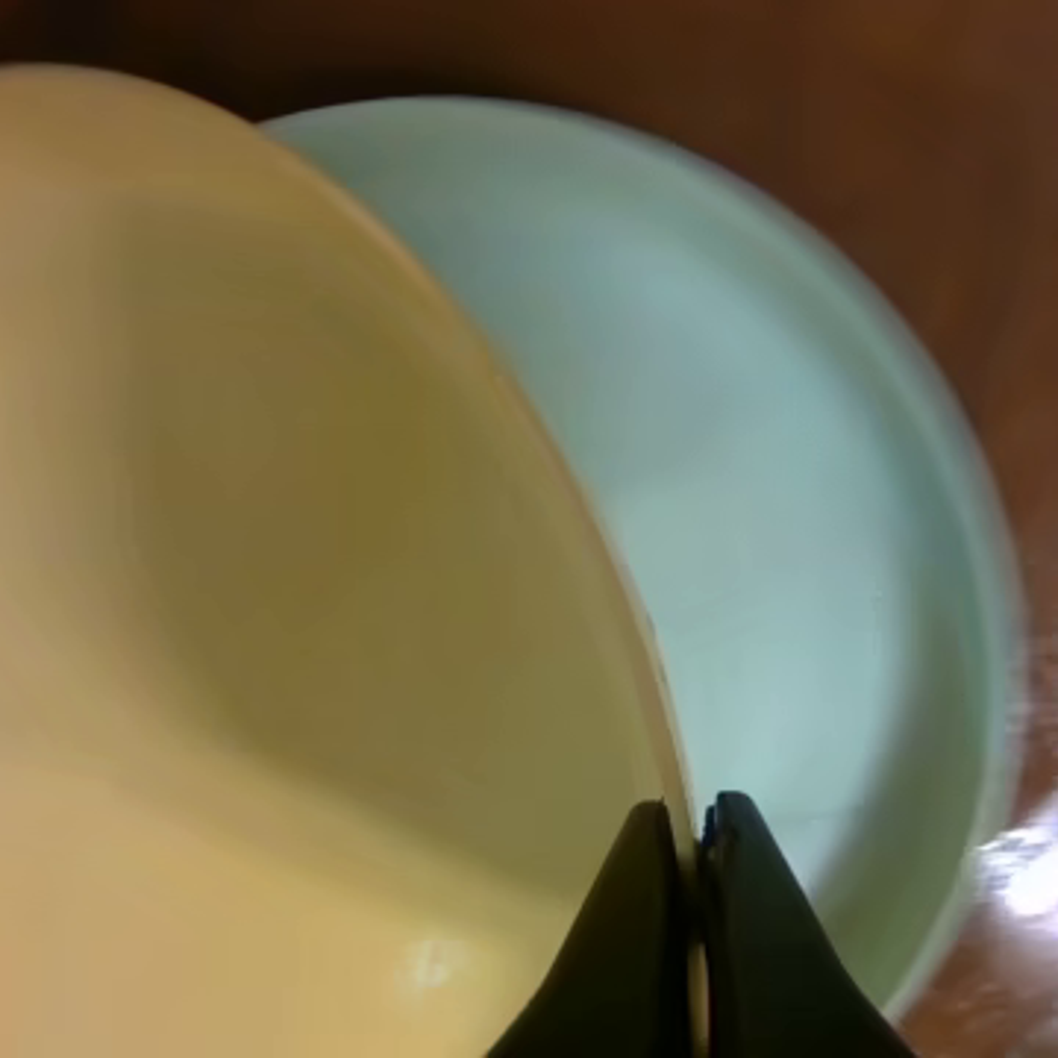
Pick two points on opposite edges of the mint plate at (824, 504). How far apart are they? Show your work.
Actual size ≈ 15.5 cm
Opposite edges: (507, 100), (979, 841)
Apparent size = sqrt((979 - 507)^2 + (841 - 100)^2) = 879 px
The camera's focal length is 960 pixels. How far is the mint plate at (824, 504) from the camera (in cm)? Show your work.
Depth = focal length * actual size / apparent size = 960 * 15.5 / 879 = 16.9 cm
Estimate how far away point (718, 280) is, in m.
0.16
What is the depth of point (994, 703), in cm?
17.4
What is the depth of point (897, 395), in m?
0.17
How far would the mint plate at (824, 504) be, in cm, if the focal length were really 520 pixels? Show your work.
Depth = focal length * actual size / apparent size = 520 * 15.5 / 879 = 9.2 cm
